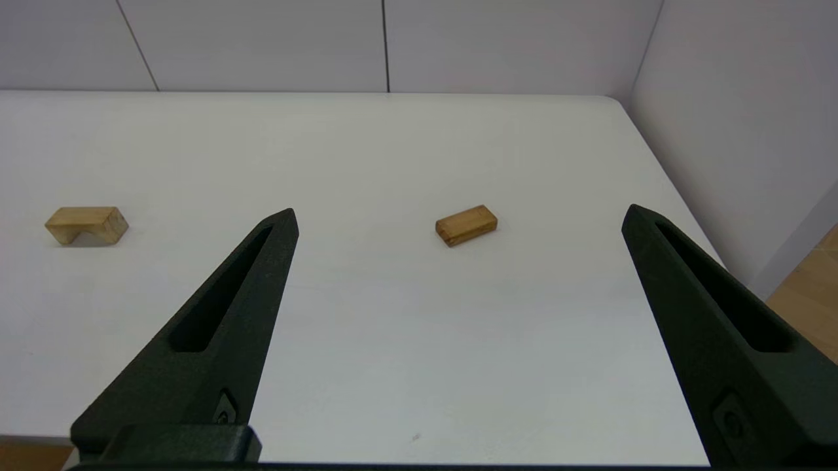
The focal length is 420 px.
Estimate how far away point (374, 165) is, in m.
0.555
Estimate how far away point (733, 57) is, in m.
0.470
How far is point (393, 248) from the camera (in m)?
0.438
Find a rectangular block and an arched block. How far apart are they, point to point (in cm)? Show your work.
Rectangular block: at (466, 224), depth: about 43.9 cm
Arched block: at (86, 224), depth: about 42.2 cm
Gap in the image plane: about 38.4 cm
Depth gap = 43.9 - 42.2 = 1.7 cm
Distance = sqrt(gap in the image plane^2 + depth gap^2) = sqrt(38.4^2 + 1.7^2) = 38.4 cm
